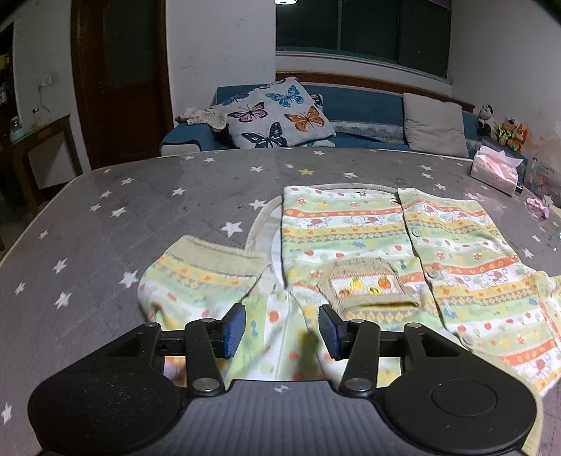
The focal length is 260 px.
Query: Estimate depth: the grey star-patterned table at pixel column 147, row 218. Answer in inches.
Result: approximately 12.1 in
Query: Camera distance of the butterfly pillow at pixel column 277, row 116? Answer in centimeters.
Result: approximately 135.1 cm
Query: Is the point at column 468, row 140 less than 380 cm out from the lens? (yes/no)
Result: yes
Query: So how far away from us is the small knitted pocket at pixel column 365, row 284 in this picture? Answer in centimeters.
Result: approximately 22.6 cm
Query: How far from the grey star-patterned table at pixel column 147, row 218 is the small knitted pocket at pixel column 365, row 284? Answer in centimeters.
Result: approximately 27.4 cm
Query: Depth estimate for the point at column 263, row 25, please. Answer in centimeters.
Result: approximately 132.3 cm
